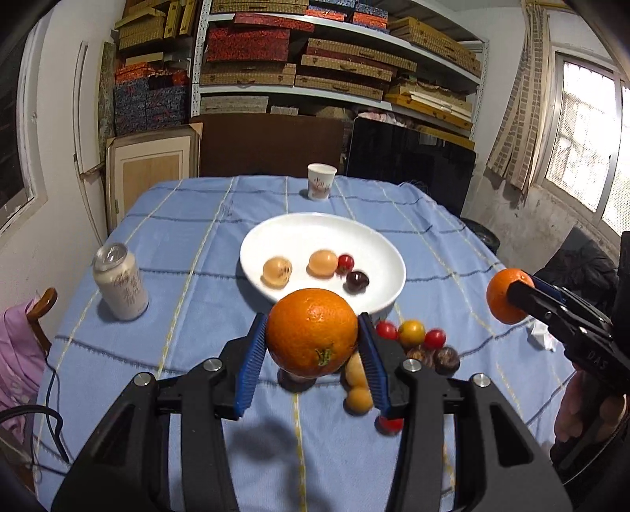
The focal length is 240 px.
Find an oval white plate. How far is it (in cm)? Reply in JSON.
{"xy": [378, 252], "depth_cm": 42.0}
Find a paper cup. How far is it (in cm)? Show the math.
Pixel: (322, 186)
Edges: (308, 181), (333, 181)
Apparent span = 333 - 308 = 25 px
Physical span ≈ 6.1 cm
Depth = focal length × physical span / apparent span = 240 × 6.1 / 25 = 58.6 cm
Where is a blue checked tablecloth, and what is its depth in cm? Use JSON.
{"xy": [189, 252], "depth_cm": 38.1}
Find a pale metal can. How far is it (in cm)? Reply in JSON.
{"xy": [121, 286], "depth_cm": 22.3}
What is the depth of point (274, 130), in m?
1.22
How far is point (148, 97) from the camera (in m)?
0.97
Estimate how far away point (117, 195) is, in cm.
108.7
